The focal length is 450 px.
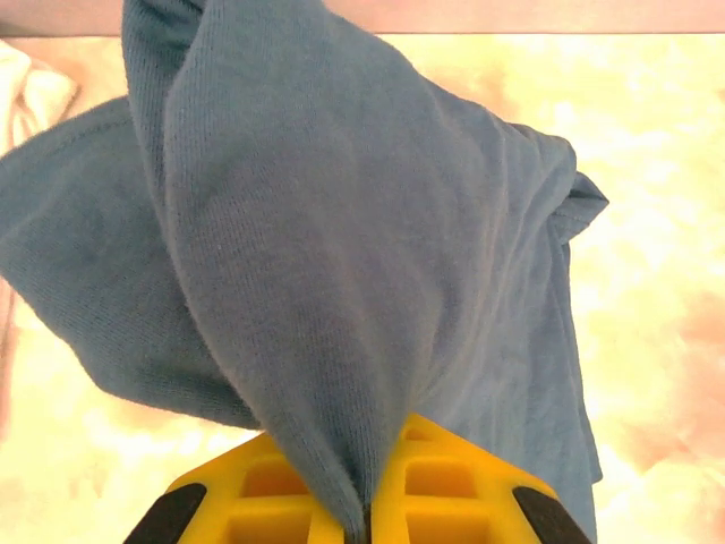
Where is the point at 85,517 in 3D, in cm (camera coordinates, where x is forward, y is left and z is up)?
(20.5, 12.6, -11.3)

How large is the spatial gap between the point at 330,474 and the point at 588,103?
28.5 cm

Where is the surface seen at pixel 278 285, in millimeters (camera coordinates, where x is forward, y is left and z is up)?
(64, 11, -1)

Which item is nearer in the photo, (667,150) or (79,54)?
(79,54)

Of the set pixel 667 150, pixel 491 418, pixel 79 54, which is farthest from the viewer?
pixel 667 150

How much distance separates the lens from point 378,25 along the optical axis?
0.841 ft

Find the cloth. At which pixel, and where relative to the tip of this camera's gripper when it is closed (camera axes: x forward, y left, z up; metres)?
(340, 249), offset (-0.022, 0.003, 0.038)

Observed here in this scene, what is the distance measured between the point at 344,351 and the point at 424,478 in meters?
0.027

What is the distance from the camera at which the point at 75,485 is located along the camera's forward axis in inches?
8.16

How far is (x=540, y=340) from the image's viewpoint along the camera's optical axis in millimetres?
217

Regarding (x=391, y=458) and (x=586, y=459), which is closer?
(x=391, y=458)

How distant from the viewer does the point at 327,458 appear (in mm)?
61

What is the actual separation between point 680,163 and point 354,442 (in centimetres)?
29.7

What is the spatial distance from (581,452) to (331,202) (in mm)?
208

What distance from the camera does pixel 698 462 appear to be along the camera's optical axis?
0.235 meters

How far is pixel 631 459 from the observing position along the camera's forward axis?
0.232 metres

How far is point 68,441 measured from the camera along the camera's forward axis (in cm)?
21.0

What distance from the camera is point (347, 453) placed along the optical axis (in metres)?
0.062
